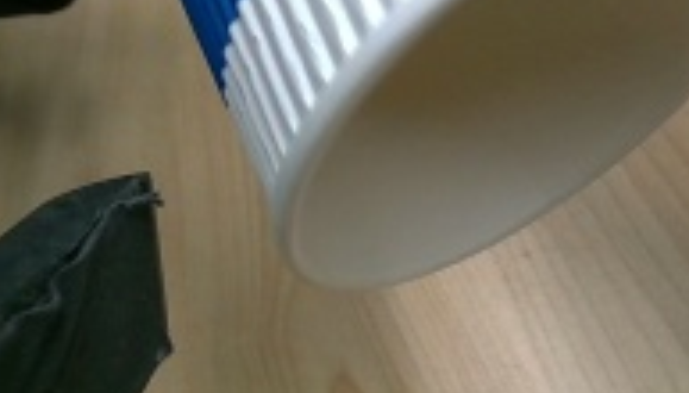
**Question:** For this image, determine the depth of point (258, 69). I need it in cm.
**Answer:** 9.0 cm

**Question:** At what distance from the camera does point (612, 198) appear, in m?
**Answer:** 0.247 m

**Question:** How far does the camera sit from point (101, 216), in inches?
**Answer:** 3.3 in

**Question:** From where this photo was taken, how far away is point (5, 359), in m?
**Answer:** 0.066 m

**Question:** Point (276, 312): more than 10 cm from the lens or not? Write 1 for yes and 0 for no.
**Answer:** 1

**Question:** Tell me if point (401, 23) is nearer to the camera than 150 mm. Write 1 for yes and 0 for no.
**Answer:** 1

